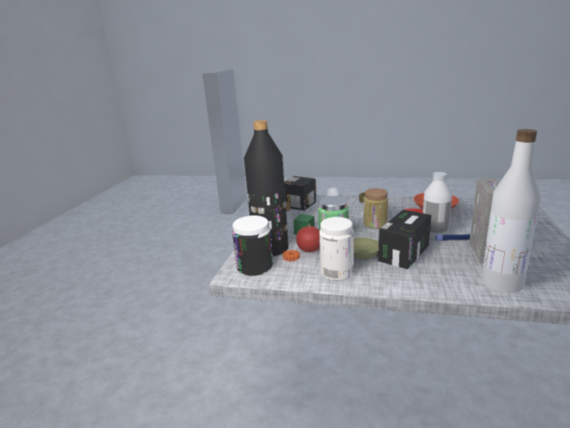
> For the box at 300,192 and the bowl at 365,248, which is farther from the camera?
box
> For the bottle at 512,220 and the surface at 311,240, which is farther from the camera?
surface at 311,240
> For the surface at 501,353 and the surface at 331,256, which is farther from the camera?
surface at 501,353
